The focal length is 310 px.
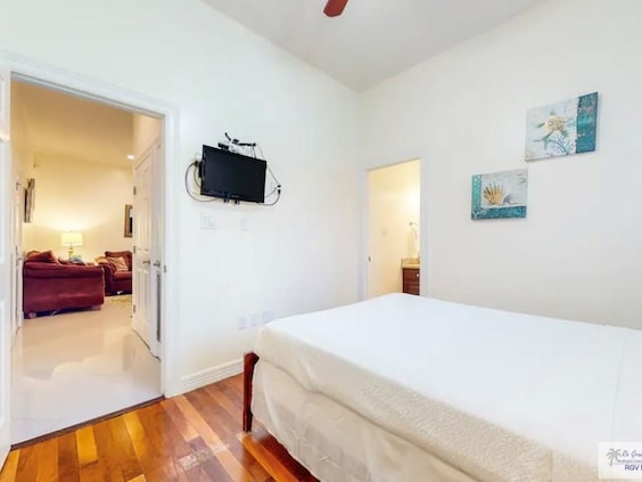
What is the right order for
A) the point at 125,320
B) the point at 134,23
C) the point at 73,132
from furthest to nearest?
the point at 73,132, the point at 125,320, the point at 134,23

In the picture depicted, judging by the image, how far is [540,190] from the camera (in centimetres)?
242

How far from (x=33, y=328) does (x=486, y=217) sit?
515cm

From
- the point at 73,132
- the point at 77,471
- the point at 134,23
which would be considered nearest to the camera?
the point at 77,471

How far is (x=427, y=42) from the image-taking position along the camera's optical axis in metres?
2.81

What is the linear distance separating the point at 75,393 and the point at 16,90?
136 inches

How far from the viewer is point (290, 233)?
10.0 feet

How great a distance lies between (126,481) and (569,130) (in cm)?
343

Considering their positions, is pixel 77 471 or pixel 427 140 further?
pixel 427 140

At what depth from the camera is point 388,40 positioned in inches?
109

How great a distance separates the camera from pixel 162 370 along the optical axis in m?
2.23

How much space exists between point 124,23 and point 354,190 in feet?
8.37

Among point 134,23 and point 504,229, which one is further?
point 504,229

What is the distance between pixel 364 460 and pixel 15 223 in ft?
15.0

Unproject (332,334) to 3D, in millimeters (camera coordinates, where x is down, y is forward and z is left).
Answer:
(456, 1512, -58)

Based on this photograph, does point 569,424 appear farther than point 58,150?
No

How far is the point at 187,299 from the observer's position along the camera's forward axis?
7.55 feet

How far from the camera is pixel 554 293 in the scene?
235cm

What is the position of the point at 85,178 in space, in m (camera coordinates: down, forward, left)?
(-1.37, 6.68, 5.12)

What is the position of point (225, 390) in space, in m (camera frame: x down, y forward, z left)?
(1.11, 2.31, 0.71)

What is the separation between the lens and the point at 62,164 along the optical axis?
6.40 m

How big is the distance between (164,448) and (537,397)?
1.77m

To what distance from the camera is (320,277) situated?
335 cm
